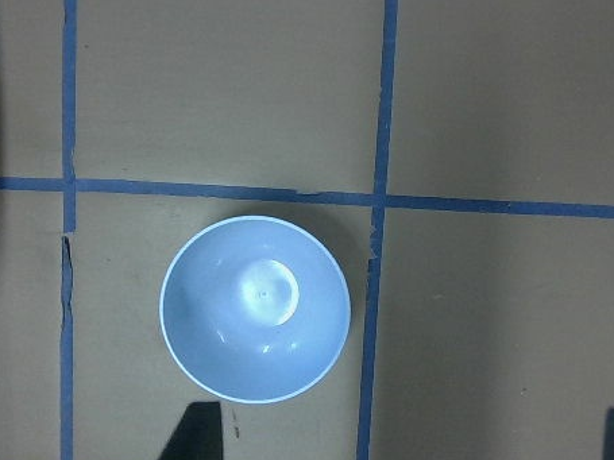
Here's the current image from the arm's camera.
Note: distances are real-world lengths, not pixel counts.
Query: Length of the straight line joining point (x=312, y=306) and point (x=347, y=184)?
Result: approximately 10.0 cm
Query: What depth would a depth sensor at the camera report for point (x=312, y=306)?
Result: approximately 49.3 cm
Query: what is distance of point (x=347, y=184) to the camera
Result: approximately 49.2 cm
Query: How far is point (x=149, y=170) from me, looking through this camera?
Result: approximately 50.1 cm
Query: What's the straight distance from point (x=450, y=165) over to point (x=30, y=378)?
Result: approximately 38.4 cm
